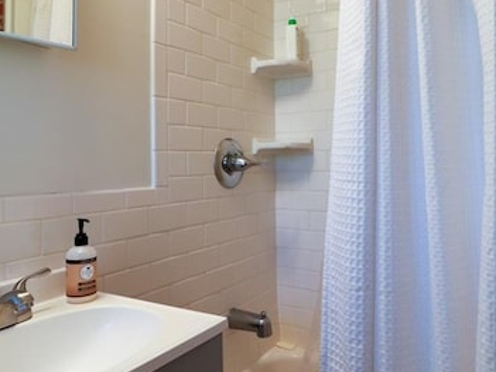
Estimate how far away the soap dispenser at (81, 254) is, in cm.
87.0
